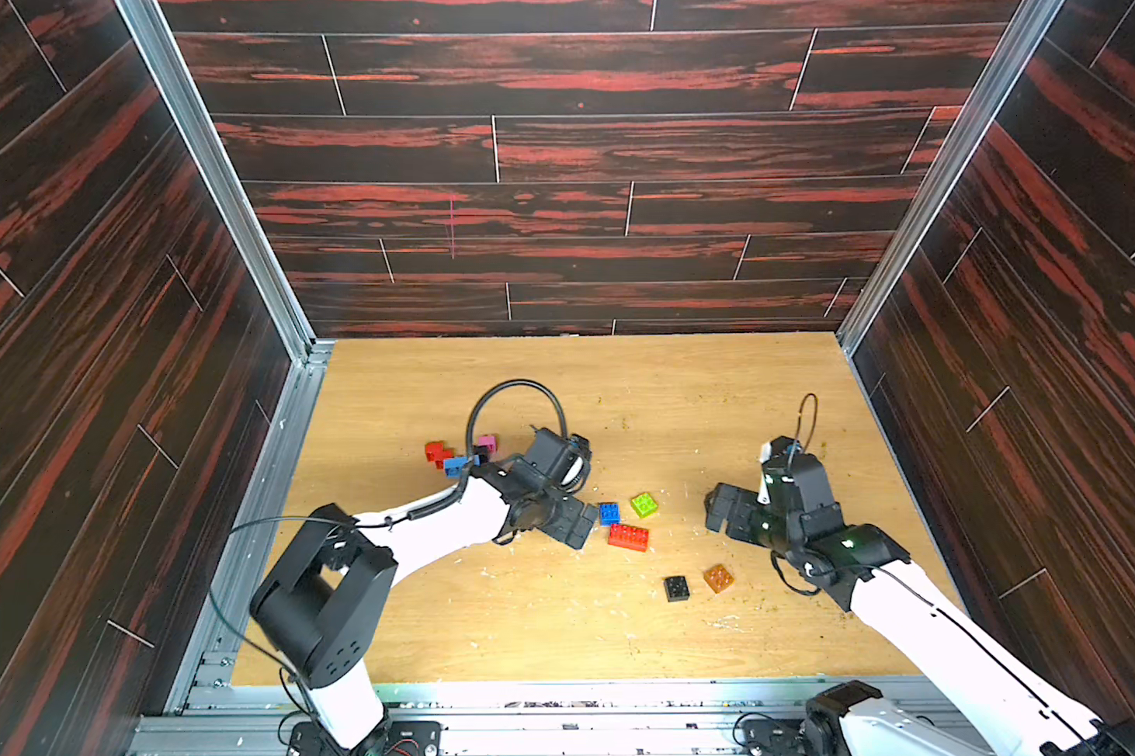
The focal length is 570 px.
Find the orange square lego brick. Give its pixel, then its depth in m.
(716, 577), 0.890 m
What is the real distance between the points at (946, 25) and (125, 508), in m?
1.287
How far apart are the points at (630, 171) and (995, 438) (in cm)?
68.9
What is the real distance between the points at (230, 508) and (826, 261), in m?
1.193
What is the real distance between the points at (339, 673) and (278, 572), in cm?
10.1
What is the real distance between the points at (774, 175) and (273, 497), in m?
1.032
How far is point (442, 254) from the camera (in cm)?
106.2
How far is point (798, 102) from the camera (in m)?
0.853
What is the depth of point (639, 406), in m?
1.116
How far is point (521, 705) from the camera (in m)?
0.817
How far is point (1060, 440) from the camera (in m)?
0.739
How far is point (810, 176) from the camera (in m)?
0.953
